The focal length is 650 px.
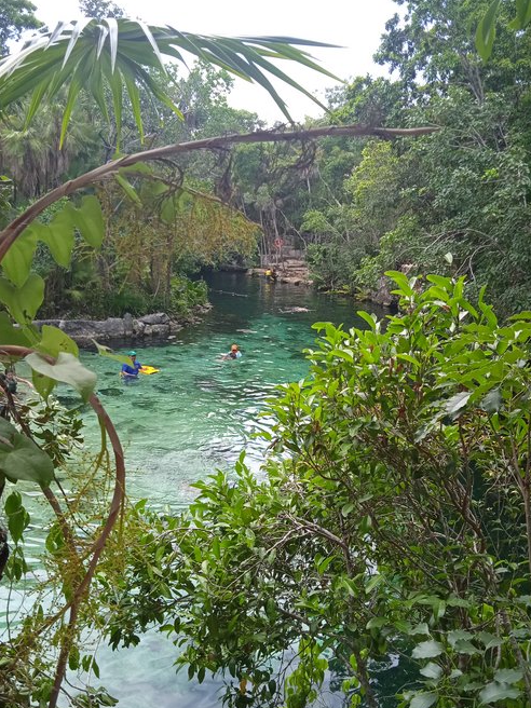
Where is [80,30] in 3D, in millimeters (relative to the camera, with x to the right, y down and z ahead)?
(-320, -558, 1138)

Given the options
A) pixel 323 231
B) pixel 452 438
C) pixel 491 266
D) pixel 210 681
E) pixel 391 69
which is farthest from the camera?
pixel 323 231

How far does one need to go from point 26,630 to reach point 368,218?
16.4 metres

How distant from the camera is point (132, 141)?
17.6m

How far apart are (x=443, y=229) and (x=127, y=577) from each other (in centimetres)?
891

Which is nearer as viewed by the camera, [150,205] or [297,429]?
[150,205]

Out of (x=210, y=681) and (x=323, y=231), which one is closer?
(x=210, y=681)

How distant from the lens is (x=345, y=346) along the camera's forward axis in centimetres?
199

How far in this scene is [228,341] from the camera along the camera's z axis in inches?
619

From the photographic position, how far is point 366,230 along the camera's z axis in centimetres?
2151

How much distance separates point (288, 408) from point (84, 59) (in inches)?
49.2

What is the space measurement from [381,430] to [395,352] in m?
0.22

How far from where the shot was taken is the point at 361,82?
61.6 ft

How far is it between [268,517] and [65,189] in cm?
133

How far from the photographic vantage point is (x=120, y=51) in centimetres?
128

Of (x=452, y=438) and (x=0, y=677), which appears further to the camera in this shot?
(x=452, y=438)

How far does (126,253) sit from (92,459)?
1.48 feet

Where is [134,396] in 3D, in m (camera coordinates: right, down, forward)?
(-2.10, 0.68, 10.33)

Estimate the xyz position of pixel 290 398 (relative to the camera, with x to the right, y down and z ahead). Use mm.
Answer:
(86, 152, 2185)

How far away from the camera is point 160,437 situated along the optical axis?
334 inches

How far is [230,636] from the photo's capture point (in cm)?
187

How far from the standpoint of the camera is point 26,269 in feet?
3.71

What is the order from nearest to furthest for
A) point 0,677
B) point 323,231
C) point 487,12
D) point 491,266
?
point 487,12, point 0,677, point 491,266, point 323,231
